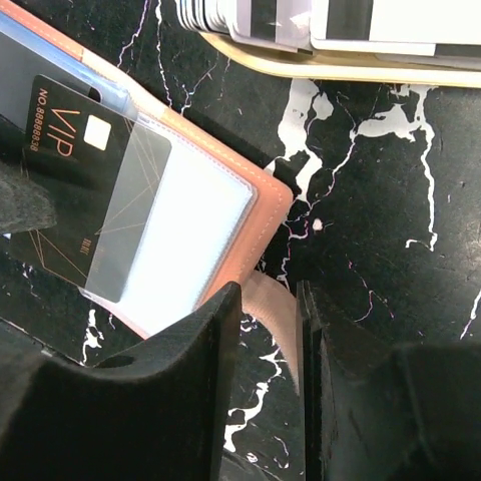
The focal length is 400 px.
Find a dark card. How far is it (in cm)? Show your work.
Pixel: (98, 160)
Endpoints: (22, 170), (150, 212)
Span in the image = √((150 - 22)² + (212 - 170)²) = 135 px
Physical span ≈ 5.4 cm
Depth = focal length × physical span / span in the image = 400 × 5.4 / 135 = 16.0 cm
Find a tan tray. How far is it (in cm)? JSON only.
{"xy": [381, 69], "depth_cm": 9.0}
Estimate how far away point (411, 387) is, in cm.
3.5
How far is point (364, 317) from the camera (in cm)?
16.2
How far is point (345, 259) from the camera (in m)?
0.155
